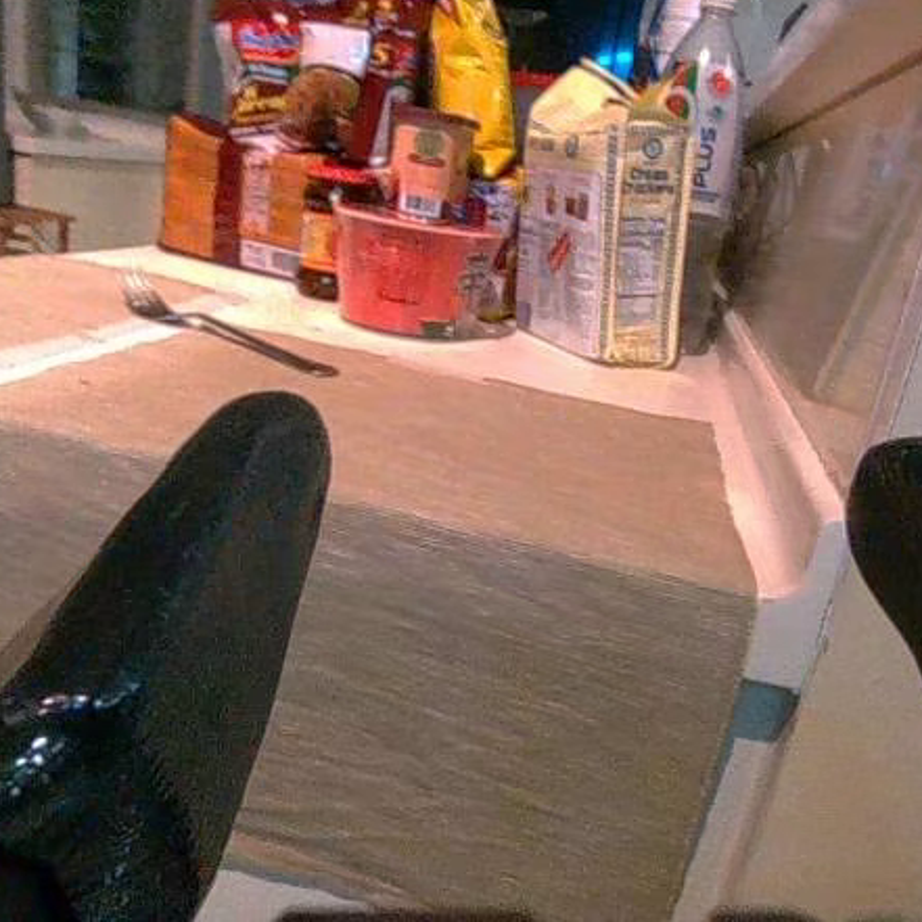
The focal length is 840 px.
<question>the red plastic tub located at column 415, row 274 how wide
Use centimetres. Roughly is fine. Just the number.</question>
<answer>10</answer>
